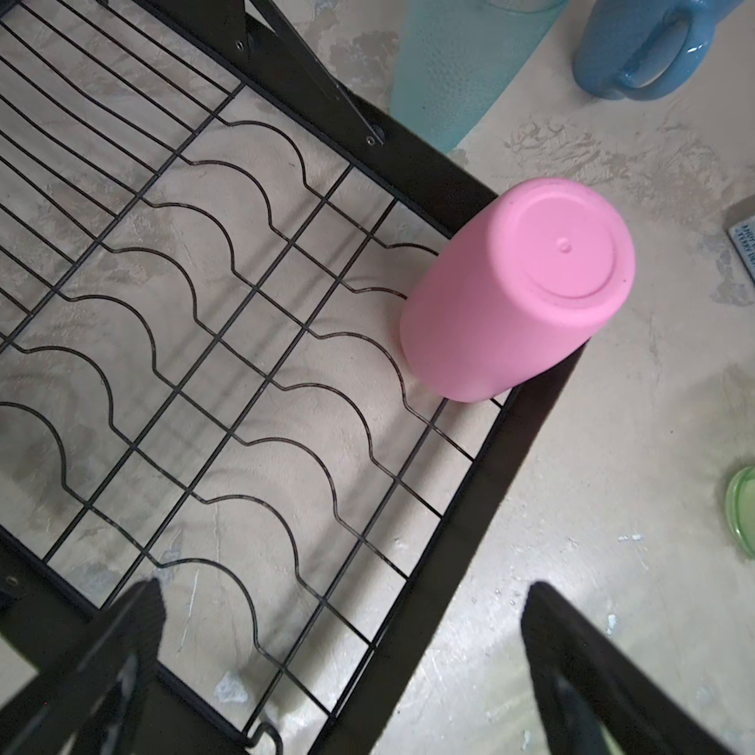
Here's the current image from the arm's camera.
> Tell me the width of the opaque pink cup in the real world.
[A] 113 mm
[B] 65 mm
[B] 65 mm
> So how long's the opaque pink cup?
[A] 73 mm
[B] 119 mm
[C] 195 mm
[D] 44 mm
[B] 119 mm
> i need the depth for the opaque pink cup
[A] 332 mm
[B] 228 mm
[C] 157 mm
[C] 157 mm
